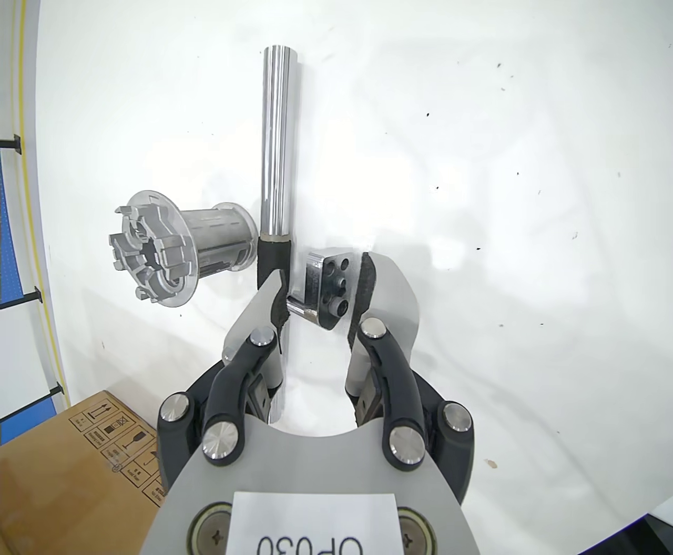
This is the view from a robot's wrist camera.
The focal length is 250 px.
Q: Checking: how far is the point at 55,388 from my camera right now?
A: 2.8 m
Q: the depth at the point at 58,95?
A: 1.4 m
Q: What is the distance between the camera and the point at 66,37?
A: 1.2 m
Q: Report the point-to-point distance between the point at 58,95 and the point at 66,37.
A: 0.3 m
